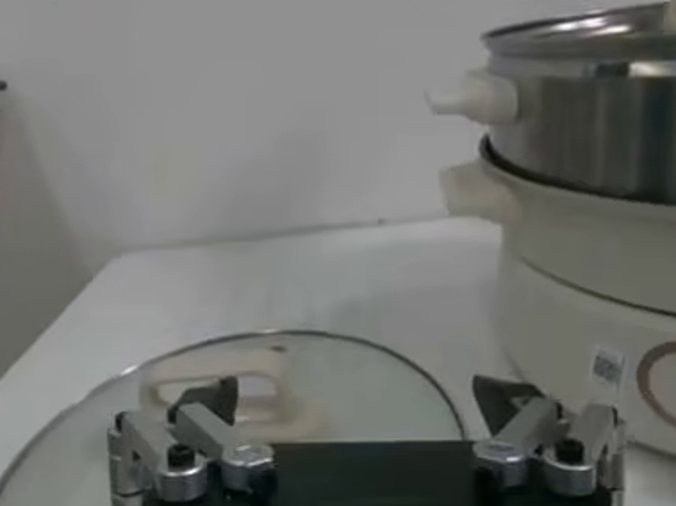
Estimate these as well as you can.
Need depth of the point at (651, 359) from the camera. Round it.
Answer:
Approx. 30 cm
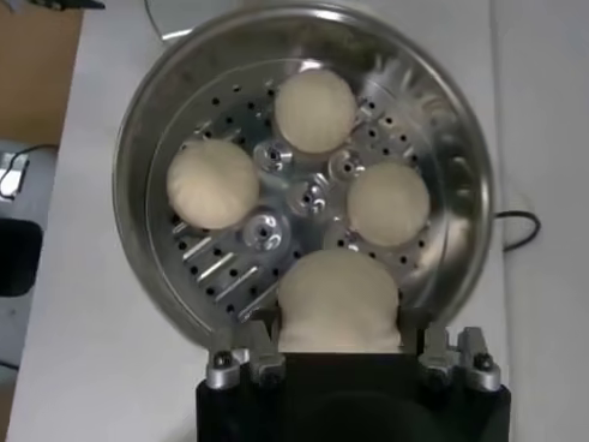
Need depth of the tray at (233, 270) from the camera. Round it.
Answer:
Approx. 35 cm
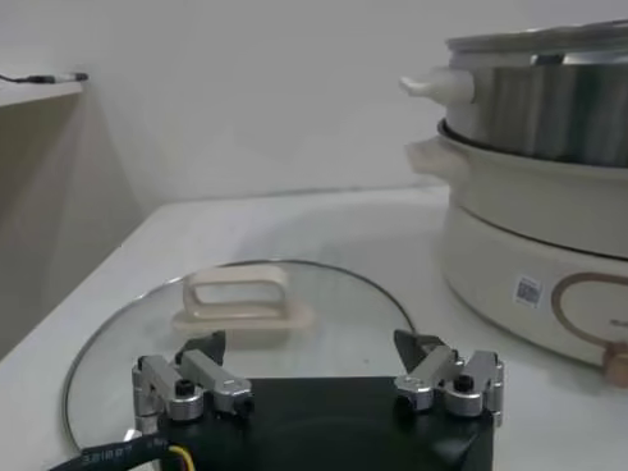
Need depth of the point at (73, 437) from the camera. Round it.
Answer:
Approx. 27 cm
